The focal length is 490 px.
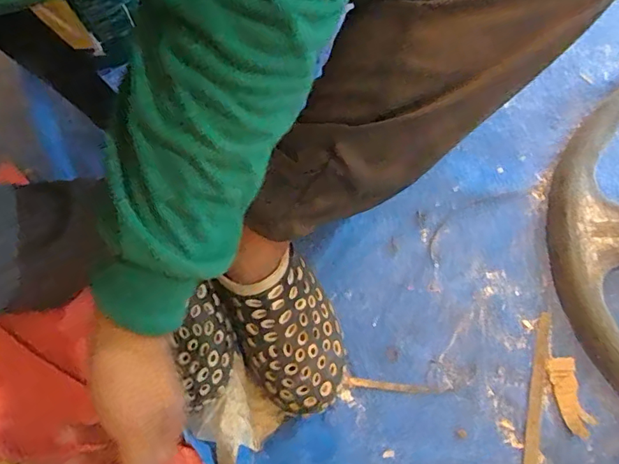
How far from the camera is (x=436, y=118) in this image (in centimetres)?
38.3

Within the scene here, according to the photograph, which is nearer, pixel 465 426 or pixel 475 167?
pixel 465 426

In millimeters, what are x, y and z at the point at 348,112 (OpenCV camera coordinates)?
(30, -92, 375)

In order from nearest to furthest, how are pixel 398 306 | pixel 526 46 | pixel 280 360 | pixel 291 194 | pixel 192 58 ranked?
pixel 192 58 < pixel 526 46 < pixel 291 194 < pixel 280 360 < pixel 398 306

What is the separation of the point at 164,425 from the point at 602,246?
48.6cm

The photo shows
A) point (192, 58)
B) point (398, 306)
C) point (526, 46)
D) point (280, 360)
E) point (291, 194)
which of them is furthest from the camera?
point (398, 306)

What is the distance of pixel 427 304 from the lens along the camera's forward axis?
0.558 metres

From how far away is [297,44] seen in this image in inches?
9.68

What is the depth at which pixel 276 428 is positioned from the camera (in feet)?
1.724

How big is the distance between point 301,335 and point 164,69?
32.3cm

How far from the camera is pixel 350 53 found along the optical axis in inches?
13.56

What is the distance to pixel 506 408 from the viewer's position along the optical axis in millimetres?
531

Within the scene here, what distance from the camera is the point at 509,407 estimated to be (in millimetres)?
531

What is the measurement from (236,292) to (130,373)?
0.188 meters

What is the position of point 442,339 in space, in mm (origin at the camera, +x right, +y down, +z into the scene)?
(148, 120, 548)

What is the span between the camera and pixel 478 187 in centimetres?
59.4

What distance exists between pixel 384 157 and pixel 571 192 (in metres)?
0.291

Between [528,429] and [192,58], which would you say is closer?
[192,58]

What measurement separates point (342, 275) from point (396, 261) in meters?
0.066

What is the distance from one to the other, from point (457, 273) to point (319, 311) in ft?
0.557

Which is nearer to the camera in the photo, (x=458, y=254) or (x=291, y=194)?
(x=291, y=194)

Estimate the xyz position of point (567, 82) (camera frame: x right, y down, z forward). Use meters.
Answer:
(0.325, -0.188, 0.616)

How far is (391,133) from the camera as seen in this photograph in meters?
0.389
